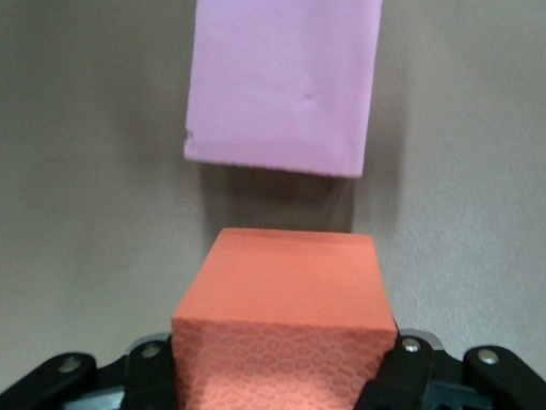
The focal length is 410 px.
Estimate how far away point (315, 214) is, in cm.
19.6
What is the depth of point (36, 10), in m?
0.20
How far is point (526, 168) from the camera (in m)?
0.19
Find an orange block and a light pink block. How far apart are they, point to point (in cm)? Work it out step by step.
Orange block: at (285, 325), depth ≈ 10.5 cm
Light pink block: at (282, 67), depth ≈ 13.2 cm
Difference across the image ≈ 7.1 cm
Depth difference = 13.2 − 10.5 = 2.7 cm
Straight-line distance = √(difference across the image² + depth difference²) = √(7.1² + 2.7²) = 7.6 cm
